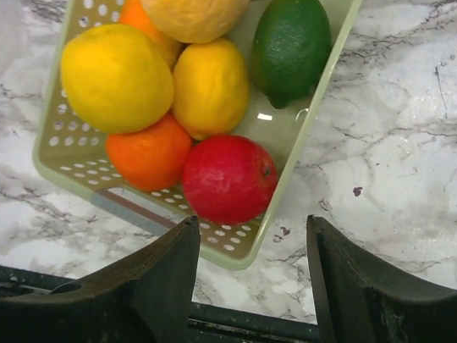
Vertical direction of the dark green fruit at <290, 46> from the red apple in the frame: up
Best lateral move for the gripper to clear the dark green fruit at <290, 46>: left.
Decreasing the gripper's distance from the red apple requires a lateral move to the left.
